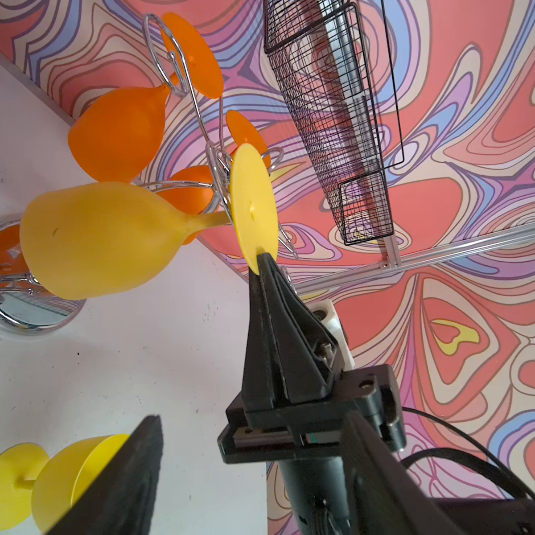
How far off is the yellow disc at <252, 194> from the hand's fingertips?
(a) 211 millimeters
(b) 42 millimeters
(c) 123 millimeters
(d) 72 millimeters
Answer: c
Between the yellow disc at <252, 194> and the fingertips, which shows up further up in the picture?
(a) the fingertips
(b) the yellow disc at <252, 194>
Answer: b
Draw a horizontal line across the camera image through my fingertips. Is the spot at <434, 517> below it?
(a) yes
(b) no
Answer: a
